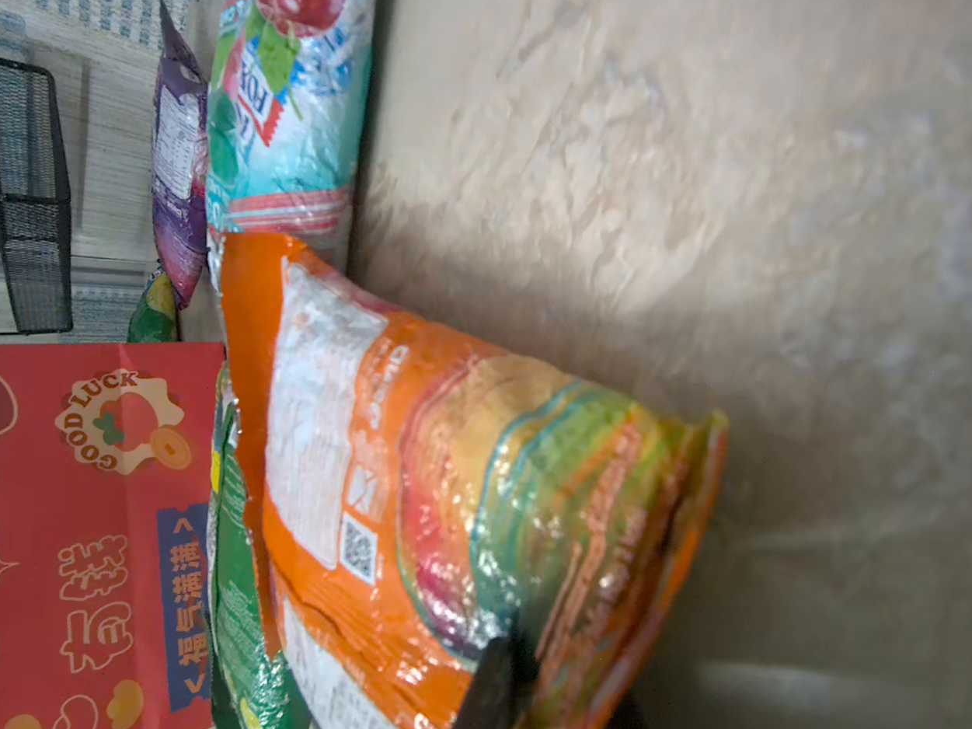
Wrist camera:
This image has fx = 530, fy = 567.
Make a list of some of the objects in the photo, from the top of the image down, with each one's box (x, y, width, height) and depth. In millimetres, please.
1. purple snack bag: [152, 3, 55, 306]; 326 mm
2. green snack bag: [127, 268, 52, 75]; 483 mm

